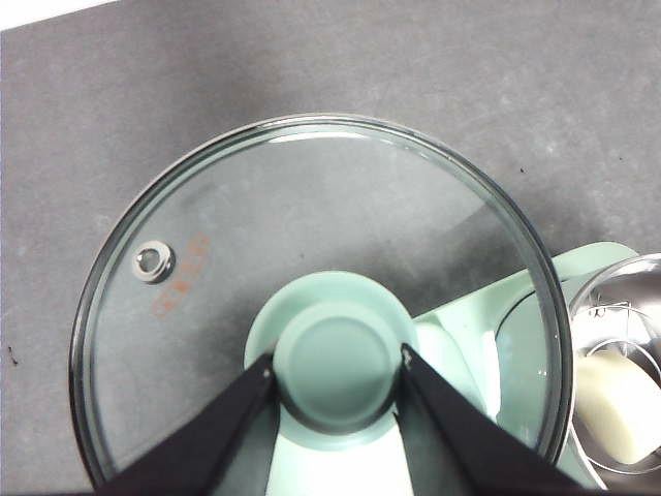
the plain cream bun at [620, 404] → the spot at pixel [220, 339] length - 291 millimetres
depth reading for the spot at pixel [467, 120] - 452 millimetres
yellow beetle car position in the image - Not visible
